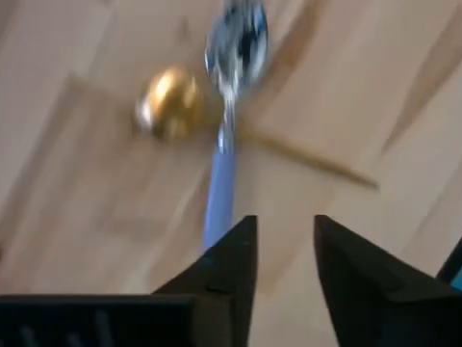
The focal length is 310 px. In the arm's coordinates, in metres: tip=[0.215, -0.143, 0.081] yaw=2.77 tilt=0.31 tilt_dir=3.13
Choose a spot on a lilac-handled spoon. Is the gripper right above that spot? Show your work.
Lilac-handled spoon: pixel (224, 145)
Spot straight below the gripper: (236, 175)
Gap right in the image: about -0.007 m
Gap up in the image: about 0.019 m
Image right, in the arm's axes = (cos(yaw), sin(yaw)) = (cos(2.77), sin(2.77)) = (-0.932, 0.363)
Image up, in the arm's axes = (-sin(yaw), cos(yaw)) = (-0.363, -0.932)
Move = gap right * image right + gap up * image up = -0.007 * (-0.932, 0.363) + 0.019 * (-0.363, -0.932) = (0.000, -0.020) m
Target = tip + move = (0.215, -0.143) + (0.000, -0.020) = (0.215, -0.163) m
Length of the move = sqrt(0.000^2 + (-0.020)^2) = 0.02000 m
Lined up (within 0.02 m)? 0.02000 >= 0.02, so no
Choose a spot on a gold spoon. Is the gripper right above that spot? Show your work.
Gold spoon: pixel (173, 101)
Spot straight below the gripper: (236, 175)
Gap right in the image: about -0.035 m
Gap up in the image: about 0.045 m
Image right, in the arm's axes = (cos(yaw), sin(yaw)) = (cos(2.77), sin(2.77)) = (-0.932, 0.363)
Image up, in the arm's axes = (-sin(yaw), cos(yaw)) = (-0.363, -0.932)
Move = gap right * image right + gap up * image up = -0.035 * (-0.932, 0.363) + 0.045 * (-0.363, -0.932) = (0.016, -0.055) m
Target = tip + move = (0.215, -0.143) + (0.016, -0.055) = (0.231, -0.198) m
Length of the move = sqrt(0.016^2 + (-0.055)^2) = 0.057 m
Lined up (within 0.02 m)? 0.057 >= 0.02, so no
